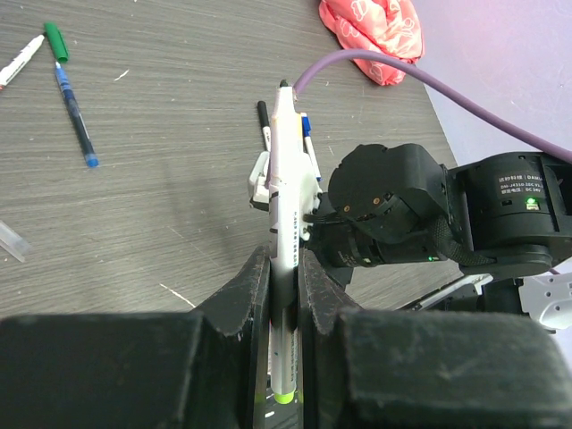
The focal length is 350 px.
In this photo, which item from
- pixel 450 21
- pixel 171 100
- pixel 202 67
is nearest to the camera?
pixel 171 100

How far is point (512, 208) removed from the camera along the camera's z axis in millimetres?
219

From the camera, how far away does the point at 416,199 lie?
0.221 meters

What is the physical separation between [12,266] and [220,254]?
0.189 metres

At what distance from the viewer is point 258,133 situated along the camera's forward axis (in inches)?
19.20

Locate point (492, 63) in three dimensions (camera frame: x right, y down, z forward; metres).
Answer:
(0.439, -0.325, 0.734)

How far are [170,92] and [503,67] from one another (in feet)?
2.233

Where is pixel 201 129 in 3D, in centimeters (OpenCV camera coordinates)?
(-10.6, -10.9, 43.9)

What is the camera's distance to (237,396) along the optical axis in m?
0.062

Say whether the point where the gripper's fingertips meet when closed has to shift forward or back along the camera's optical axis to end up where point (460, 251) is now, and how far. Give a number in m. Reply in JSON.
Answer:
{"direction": "forward", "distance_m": 0.091}

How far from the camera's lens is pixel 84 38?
1.284ft

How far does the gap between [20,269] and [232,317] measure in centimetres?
30.7

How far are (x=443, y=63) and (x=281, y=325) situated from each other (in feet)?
2.880

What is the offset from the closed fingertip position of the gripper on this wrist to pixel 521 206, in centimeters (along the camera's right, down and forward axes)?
(15.0, -2.3, 6.8)

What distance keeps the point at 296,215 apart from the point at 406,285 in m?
0.495

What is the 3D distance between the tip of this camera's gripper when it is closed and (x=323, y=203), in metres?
0.187

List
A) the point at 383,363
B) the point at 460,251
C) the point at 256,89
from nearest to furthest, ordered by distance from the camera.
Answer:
the point at 383,363, the point at 460,251, the point at 256,89

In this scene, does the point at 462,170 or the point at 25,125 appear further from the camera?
the point at 25,125

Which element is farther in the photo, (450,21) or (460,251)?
(450,21)

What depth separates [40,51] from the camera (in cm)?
36.0

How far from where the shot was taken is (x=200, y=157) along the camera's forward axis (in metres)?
0.425

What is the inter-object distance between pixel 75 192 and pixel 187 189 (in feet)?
0.369

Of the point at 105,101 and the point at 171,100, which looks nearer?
the point at 105,101

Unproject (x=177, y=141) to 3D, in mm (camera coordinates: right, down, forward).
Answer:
(-129, -88, 415)

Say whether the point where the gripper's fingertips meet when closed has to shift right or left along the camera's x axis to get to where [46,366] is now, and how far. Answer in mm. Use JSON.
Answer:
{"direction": "left", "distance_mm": 19}

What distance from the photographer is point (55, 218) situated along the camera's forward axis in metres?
0.320

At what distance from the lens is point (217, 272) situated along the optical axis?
1.282 feet
